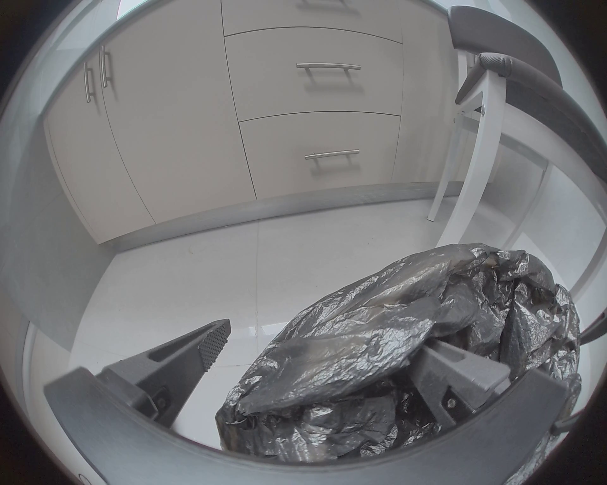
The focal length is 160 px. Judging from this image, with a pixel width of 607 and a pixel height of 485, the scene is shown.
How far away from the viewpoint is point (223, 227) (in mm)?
584

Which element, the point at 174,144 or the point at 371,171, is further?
the point at 371,171

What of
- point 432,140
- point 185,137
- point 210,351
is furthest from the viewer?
point 432,140

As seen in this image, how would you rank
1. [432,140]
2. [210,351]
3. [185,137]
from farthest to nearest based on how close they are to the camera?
[432,140]
[185,137]
[210,351]

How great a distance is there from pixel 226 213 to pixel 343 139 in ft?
1.493

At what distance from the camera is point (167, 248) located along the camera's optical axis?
0.521 metres

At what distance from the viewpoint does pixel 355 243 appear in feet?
1.547

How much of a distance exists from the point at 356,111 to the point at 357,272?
1.410 feet

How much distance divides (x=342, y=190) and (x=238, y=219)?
39.2cm

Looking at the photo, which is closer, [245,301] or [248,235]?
[245,301]

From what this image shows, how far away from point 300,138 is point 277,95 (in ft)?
0.406

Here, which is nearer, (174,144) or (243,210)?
(174,144)

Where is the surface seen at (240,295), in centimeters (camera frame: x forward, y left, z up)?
(37.2, 15.3, -12.8)

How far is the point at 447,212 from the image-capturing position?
56.1cm

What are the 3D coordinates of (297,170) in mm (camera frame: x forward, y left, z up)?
(445, 19, 210)

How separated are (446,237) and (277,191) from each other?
1.426ft

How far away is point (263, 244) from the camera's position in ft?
1.636

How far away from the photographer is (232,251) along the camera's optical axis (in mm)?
485

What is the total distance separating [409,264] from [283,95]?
1.436ft

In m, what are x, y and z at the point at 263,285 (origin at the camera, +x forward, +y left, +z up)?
(0.391, 0.100, -0.105)

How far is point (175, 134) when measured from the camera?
11.80 inches

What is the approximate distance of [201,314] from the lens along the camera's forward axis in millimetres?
333

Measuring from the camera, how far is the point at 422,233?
479 millimetres
